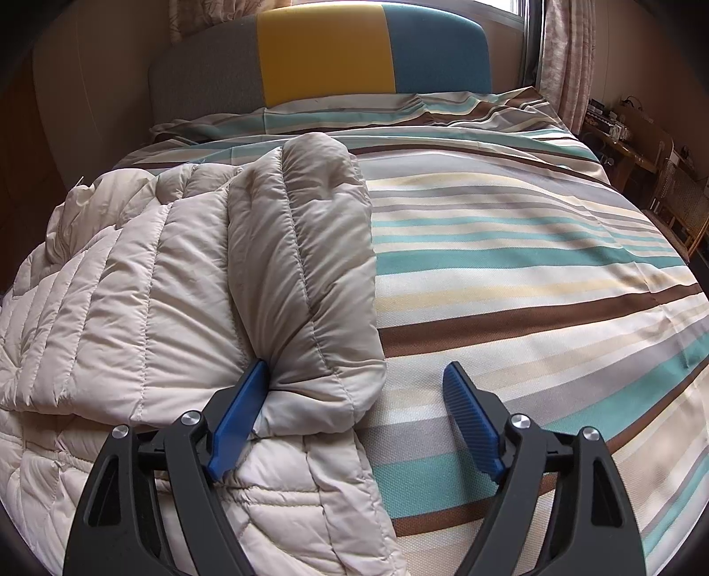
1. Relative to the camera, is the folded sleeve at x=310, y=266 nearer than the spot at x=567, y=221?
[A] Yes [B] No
A
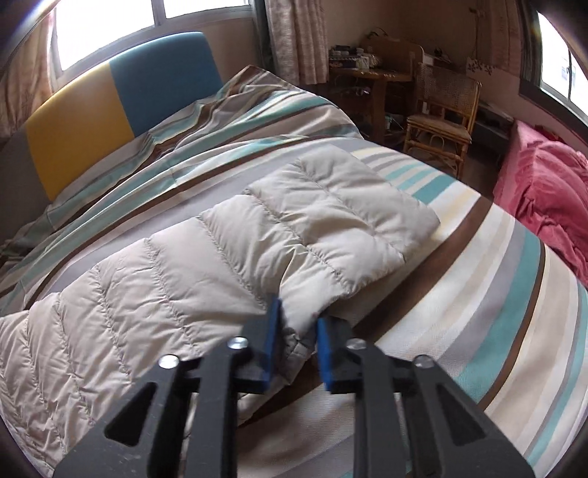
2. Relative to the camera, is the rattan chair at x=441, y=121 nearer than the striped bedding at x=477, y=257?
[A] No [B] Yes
A
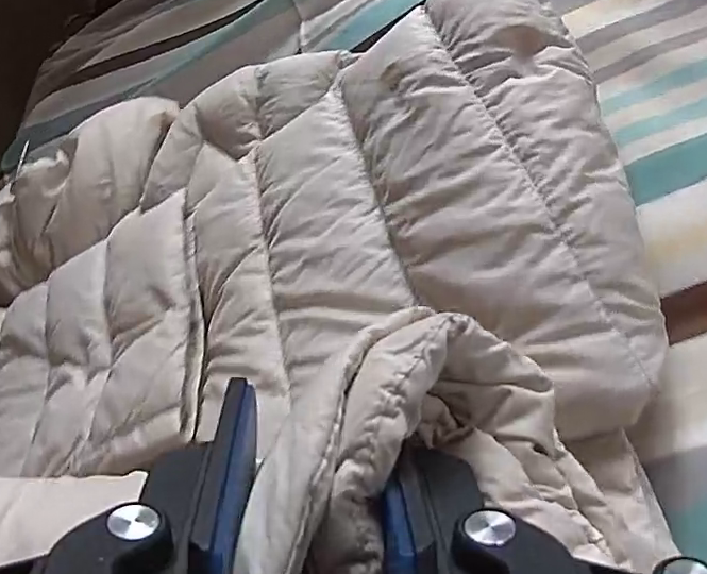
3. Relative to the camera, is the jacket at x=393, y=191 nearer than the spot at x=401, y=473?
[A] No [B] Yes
A
